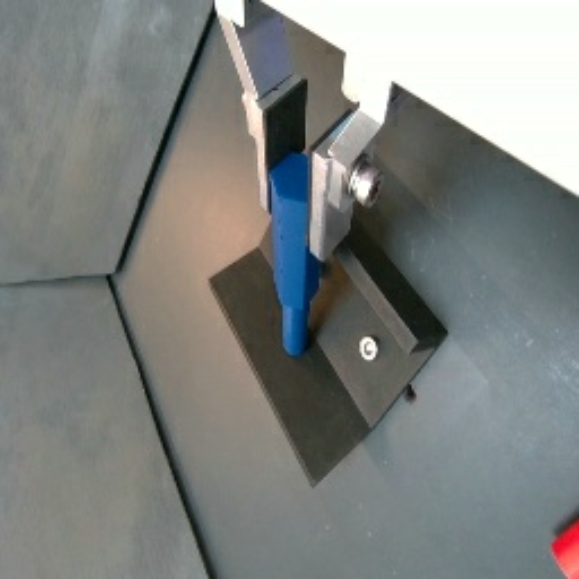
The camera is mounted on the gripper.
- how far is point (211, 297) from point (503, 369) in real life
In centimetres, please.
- about 21.0 centimetres
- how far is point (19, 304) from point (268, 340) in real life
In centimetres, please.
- about 33.3 centimetres
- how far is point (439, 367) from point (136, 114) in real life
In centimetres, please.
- about 30.1 centimetres
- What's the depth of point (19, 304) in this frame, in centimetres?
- about 39.0 centimetres
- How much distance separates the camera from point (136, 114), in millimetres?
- about 325 millimetres
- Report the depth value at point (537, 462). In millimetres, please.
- about 154 millimetres
